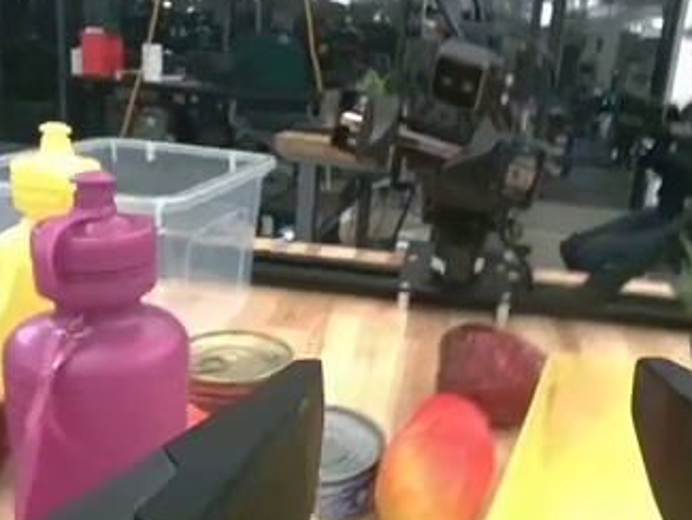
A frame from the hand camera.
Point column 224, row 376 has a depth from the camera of 47 cm.
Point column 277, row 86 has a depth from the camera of 371 cm.
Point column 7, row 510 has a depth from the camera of 40 cm.
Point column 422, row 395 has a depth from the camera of 55 cm.
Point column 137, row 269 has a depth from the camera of 28 cm.
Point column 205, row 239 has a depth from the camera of 55 cm.
